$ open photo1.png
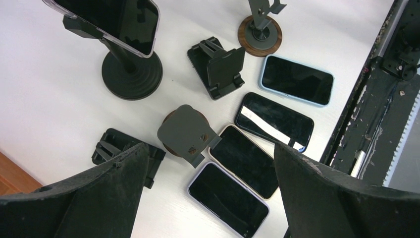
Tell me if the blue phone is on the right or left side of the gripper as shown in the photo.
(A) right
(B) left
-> (A) right
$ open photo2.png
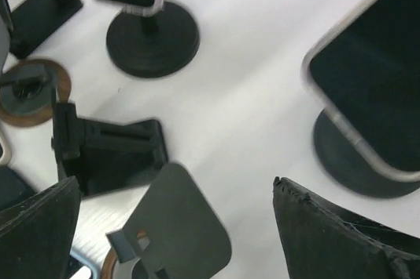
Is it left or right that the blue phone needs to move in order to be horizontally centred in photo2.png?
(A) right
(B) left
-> (A) right
